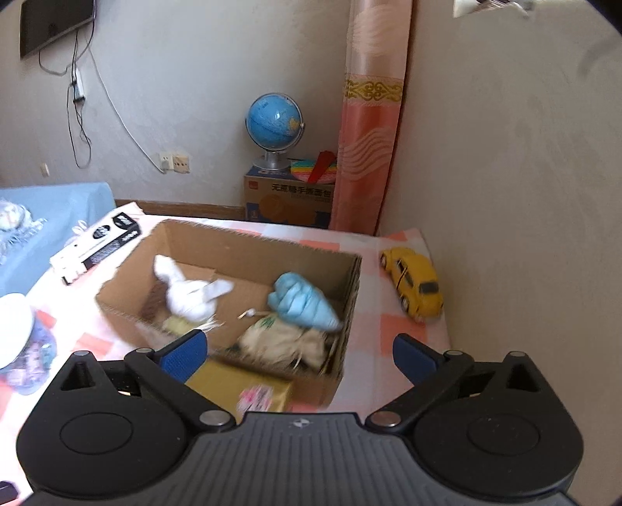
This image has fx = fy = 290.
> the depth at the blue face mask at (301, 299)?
23.7 centimetres
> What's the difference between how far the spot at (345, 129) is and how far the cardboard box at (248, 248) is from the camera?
37.8 centimetres
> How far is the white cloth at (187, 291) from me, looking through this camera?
27.3 centimetres
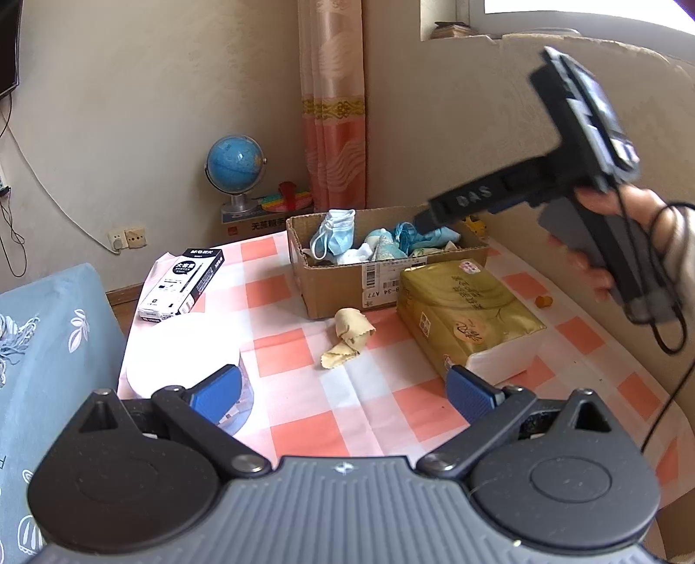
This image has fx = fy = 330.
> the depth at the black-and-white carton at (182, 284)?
39.6 centimetres
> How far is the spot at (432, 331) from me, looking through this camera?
28.8 centimetres
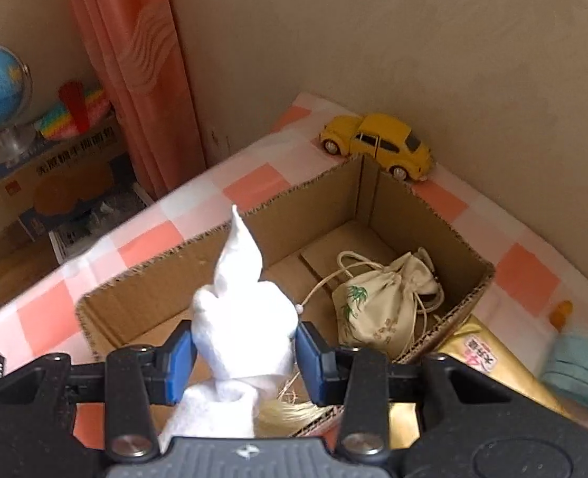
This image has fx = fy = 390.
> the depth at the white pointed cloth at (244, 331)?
13.2 centimetres
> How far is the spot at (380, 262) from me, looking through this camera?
30.3 centimetres
